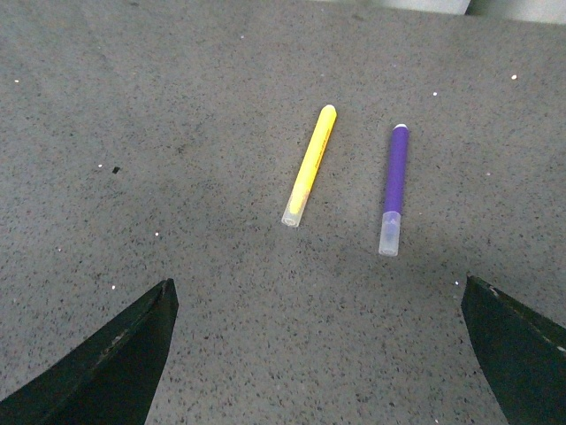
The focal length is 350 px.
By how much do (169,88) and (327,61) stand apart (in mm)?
176

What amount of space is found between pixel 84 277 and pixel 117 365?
24.9 cm

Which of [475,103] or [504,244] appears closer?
[504,244]

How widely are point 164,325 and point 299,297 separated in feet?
0.642

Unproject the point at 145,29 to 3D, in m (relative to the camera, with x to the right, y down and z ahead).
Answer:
(-0.165, -0.225, 0.419)

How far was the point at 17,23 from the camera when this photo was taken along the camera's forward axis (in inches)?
16.80

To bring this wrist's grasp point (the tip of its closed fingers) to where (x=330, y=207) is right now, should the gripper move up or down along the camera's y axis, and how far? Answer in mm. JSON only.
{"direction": "up", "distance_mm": 30}

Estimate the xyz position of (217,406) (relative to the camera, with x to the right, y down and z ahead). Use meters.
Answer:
(-0.045, 0.130, 0.241)

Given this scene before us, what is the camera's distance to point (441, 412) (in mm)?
239

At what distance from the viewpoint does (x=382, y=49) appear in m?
0.400

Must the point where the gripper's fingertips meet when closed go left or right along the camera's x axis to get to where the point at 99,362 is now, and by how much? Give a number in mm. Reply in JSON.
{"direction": "left", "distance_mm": 43}

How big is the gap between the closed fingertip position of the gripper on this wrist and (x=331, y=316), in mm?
177

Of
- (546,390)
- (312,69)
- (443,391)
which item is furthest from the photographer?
(312,69)

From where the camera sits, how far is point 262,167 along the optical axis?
329 mm

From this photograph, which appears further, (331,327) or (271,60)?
(271,60)

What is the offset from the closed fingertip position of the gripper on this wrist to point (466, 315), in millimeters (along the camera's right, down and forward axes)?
(41, 5, -6)

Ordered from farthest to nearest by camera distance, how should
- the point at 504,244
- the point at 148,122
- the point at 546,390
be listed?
the point at 148,122 > the point at 504,244 > the point at 546,390

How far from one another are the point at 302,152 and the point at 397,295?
15.4 centimetres

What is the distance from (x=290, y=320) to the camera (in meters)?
0.267

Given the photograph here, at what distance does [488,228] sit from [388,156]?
107 mm

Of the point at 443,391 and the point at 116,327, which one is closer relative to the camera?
the point at 116,327

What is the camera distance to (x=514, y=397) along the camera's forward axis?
0.259 ft

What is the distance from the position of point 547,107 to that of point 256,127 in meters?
0.300

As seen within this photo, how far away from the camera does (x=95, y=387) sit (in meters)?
0.062

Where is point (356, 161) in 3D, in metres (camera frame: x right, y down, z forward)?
(0.069, -0.053, 0.332)

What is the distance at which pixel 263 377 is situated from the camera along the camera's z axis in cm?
24.9

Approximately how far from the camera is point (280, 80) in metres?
0.380
